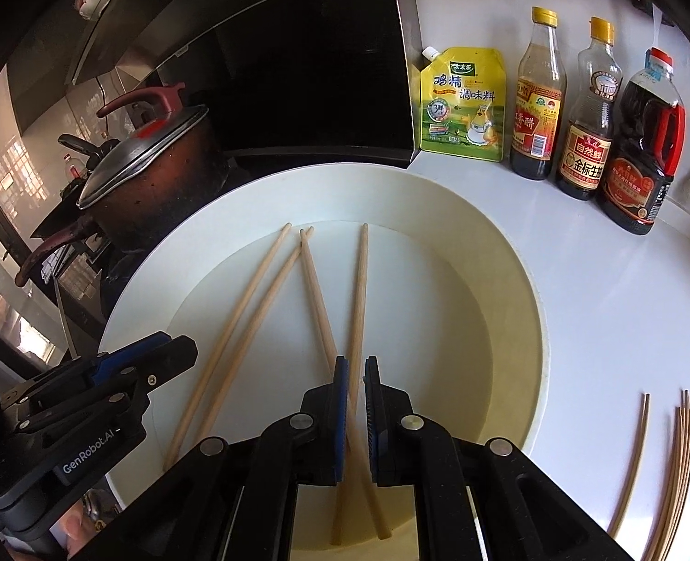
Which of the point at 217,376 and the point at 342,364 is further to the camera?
the point at 217,376

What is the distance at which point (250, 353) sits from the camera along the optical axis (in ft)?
0.627

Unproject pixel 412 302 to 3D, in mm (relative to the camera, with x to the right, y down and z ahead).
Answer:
(47, 15, 193)

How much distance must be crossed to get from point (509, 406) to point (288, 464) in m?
0.108

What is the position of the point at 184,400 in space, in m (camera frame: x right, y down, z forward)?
(-0.122, 0.087, 0.174)

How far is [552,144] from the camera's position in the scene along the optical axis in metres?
0.260

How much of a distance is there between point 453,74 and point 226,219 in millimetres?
359

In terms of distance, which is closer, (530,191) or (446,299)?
(446,299)

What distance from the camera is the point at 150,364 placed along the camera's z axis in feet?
0.360

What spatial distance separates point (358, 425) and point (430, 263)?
0.425 feet

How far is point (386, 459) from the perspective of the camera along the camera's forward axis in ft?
0.207

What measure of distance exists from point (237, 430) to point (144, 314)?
134 millimetres

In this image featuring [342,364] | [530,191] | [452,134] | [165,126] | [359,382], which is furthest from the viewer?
[452,134]

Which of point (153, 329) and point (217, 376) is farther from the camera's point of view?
point (153, 329)

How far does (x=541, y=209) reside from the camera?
0.271m

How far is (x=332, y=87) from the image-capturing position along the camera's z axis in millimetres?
348

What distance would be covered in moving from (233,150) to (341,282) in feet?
1.641

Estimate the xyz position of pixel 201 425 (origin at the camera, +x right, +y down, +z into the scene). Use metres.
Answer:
(-0.102, 0.098, 0.159)

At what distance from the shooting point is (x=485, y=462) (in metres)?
0.056

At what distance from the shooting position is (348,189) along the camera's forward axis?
0.237 m

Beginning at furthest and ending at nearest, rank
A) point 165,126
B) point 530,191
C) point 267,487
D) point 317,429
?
point 530,191, point 165,126, point 317,429, point 267,487

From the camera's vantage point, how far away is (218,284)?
244 mm

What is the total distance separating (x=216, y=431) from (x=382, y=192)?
219mm
